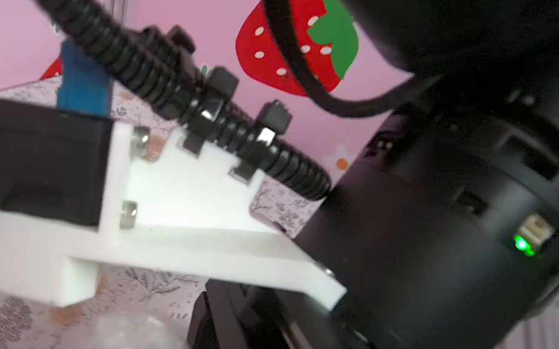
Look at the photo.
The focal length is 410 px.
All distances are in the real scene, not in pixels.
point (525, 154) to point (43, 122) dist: 10.1 cm
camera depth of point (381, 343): 9.4 cm
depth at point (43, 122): 8.1 cm
